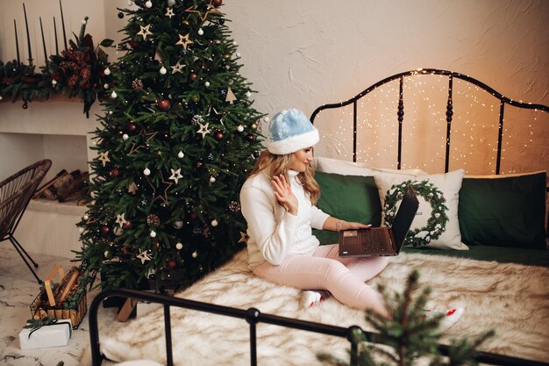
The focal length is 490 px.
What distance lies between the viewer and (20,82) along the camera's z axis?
341 centimetres

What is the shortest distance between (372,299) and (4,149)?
346cm

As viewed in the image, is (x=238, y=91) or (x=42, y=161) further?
(x=42, y=161)

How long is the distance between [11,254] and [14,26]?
173 cm

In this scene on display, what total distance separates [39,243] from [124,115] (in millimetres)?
1898

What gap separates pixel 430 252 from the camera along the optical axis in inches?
87.5

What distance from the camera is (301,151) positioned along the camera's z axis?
6.59 feet

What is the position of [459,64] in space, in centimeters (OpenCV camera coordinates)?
(103, -66, 271)

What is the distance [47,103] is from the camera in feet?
11.8

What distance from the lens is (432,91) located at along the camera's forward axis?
110 inches

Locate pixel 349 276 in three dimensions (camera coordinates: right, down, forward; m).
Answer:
(0.27, 0.34, 1.75)

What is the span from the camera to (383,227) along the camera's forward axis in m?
2.13

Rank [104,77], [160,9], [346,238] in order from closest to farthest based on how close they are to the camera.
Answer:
[346,238] → [160,9] → [104,77]

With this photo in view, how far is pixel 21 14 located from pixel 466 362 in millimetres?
3936

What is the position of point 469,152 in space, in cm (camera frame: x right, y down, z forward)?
(110, -17, 277)

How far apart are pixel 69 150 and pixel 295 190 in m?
2.67

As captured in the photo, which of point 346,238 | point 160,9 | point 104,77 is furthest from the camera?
point 104,77

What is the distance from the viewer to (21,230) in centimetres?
390

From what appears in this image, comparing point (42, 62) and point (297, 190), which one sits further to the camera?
point (42, 62)

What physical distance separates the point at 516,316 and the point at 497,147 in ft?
4.31

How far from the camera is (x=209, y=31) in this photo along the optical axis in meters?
2.58

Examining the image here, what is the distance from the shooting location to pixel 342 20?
2.93 meters

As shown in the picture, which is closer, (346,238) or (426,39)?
(346,238)
